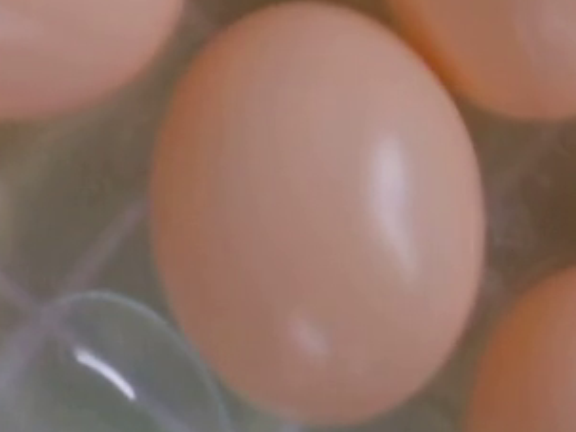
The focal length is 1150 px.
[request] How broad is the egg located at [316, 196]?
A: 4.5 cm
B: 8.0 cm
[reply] A
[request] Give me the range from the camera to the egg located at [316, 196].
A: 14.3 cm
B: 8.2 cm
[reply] A
